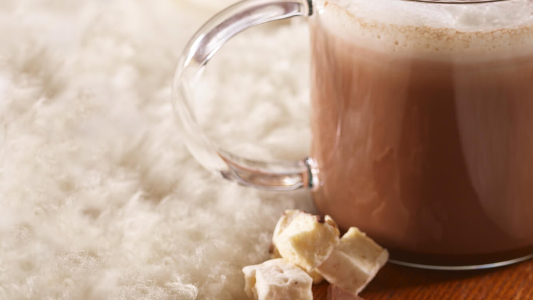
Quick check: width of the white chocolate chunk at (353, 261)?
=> 16 mm
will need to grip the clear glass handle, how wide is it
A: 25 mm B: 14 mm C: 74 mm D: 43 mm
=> D: 43 mm
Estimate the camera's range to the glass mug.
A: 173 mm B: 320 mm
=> B: 320 mm
